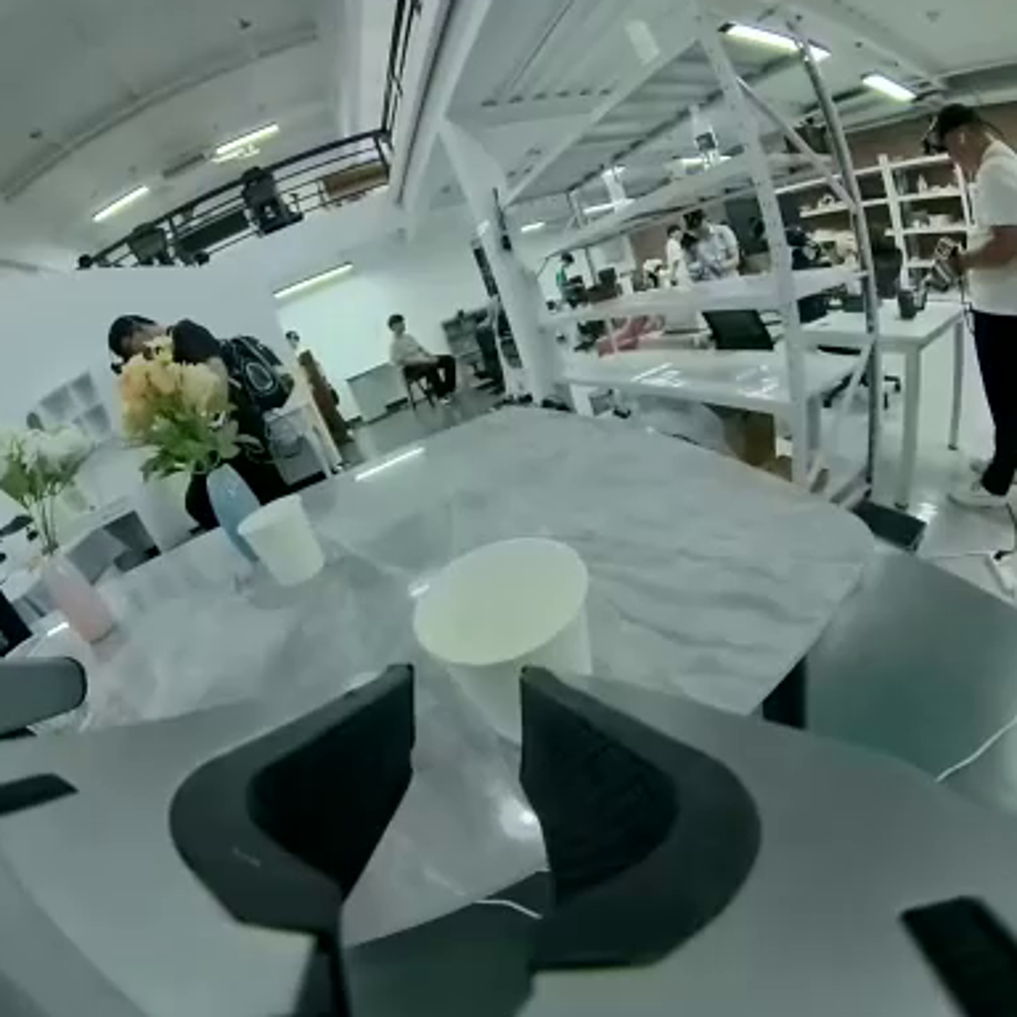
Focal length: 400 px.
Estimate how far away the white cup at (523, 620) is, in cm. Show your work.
Real size ≈ 6.4 cm
Opposite edges: (449, 674), (587, 576)
Size in the image = √((587 - 449)² + (674 - 576)²) = 169 px
Depth = focal length × real size / size in the image = 400 × 6.4 / 169 = 15.1 cm
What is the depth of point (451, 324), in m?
5.39
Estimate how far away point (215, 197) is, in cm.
393.0
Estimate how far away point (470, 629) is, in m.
0.14
